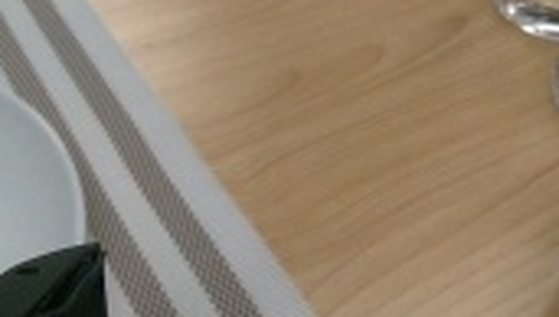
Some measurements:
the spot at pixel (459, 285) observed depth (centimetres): 23
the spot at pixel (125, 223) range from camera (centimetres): 25
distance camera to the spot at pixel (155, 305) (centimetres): 22
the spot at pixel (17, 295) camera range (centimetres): 8
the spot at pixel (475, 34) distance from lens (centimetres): 34
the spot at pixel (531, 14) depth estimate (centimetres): 33
